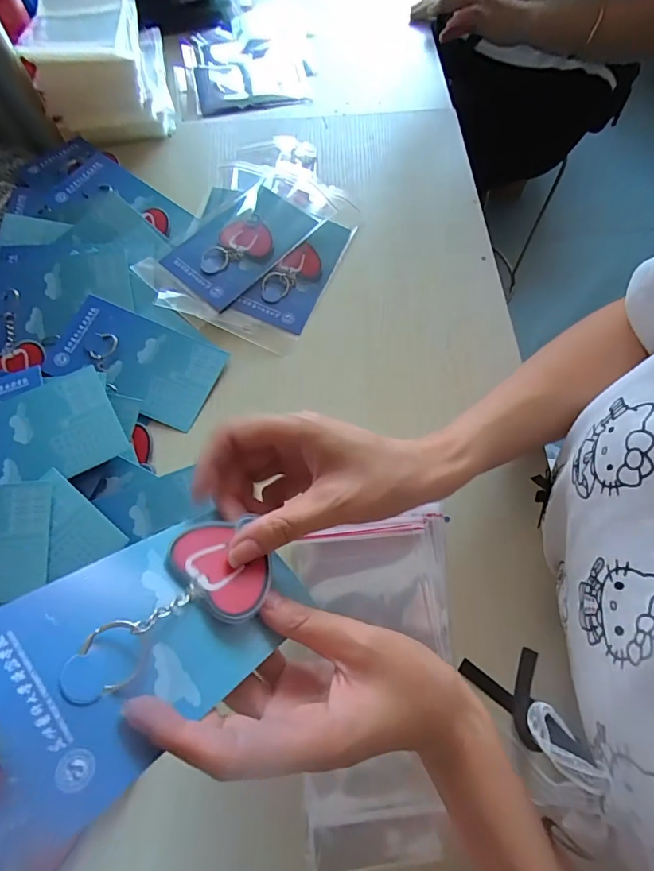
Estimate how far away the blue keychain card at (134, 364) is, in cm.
39.4
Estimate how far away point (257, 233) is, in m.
0.45
